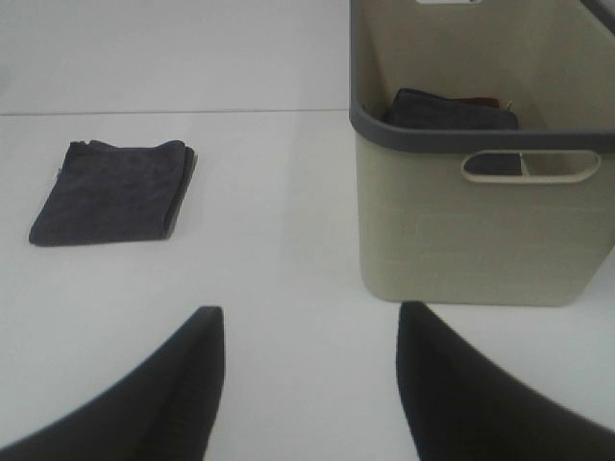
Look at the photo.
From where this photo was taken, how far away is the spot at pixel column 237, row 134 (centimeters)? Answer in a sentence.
In camera coordinates, the spot at pixel column 237, row 134 has a depth of 70.0 cm.

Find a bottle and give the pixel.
The camera can't see the bottle from here.

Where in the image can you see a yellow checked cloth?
I'd need a view that shows the yellow checked cloth, and this one doesn't.

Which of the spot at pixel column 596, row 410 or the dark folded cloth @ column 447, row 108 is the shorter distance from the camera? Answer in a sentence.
Between the spot at pixel column 596, row 410 and the dark folded cloth @ column 447, row 108, the one more in the foreground is the spot at pixel column 596, row 410.

